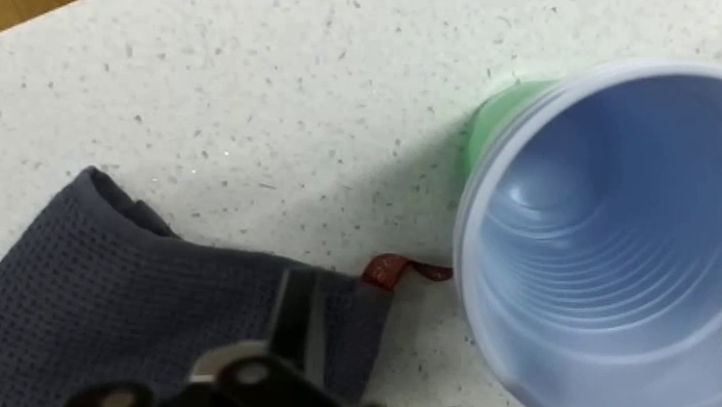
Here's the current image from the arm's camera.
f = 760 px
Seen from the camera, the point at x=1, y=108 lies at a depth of 294 mm.
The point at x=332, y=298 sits 306 mm from the camera.
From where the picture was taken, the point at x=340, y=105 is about 293 mm away.
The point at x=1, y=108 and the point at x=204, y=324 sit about 112 mm from each other.
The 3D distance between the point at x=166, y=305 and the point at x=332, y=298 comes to 64 mm.
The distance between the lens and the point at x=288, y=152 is 298 mm.
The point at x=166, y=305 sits 290 mm from the camera.
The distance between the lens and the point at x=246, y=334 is 302 mm.
